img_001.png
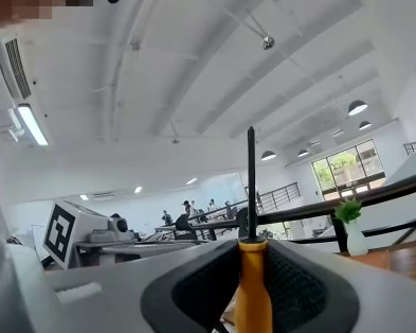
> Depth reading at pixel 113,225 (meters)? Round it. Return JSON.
{"estimate_m": 0.2}
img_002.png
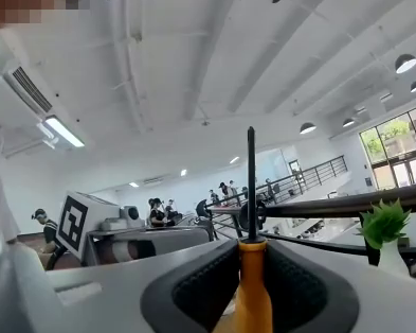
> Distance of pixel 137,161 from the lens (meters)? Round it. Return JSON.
{"estimate_m": 5.2}
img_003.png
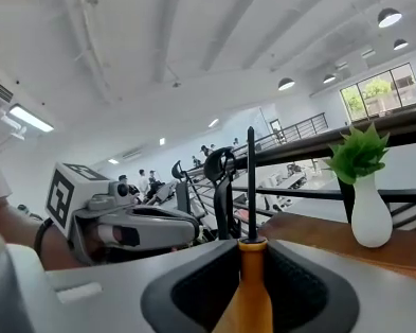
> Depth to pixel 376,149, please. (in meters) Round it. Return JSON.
{"estimate_m": 0.2}
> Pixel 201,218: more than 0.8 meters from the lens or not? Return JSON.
{"estimate": true}
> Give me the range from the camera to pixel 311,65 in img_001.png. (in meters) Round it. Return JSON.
{"estimate_m": 3.1}
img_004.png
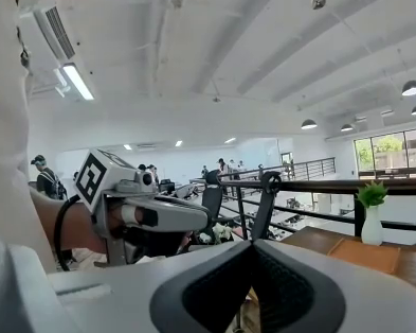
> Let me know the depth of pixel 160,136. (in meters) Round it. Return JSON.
{"estimate_m": 5.4}
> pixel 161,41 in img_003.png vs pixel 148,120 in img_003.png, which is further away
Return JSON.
{"estimate": "pixel 148,120 in img_003.png"}
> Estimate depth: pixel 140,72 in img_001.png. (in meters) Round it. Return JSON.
{"estimate_m": 2.8}
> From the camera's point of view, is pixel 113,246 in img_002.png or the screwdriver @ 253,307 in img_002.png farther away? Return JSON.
{"estimate": "pixel 113,246 in img_002.png"}
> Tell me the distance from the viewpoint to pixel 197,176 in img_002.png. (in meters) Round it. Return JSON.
{"estimate_m": 6.0}
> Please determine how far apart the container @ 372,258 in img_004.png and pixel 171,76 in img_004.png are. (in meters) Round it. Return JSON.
{"estimate_m": 4.9}
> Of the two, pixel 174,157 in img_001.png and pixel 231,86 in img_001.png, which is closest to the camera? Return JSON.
{"estimate": "pixel 231,86 in img_001.png"}
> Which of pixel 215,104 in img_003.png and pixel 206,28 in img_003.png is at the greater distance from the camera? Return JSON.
{"estimate": "pixel 215,104 in img_003.png"}
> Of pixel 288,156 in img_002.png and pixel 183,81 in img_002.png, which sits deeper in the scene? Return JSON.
{"estimate": "pixel 288,156 in img_002.png"}
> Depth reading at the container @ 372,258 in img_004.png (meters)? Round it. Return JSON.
{"estimate_m": 0.3}
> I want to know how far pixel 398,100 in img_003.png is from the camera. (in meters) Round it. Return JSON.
{"estimate_m": 2.9}
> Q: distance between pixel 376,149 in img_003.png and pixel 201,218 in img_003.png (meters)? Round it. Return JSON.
{"estimate_m": 1.3}
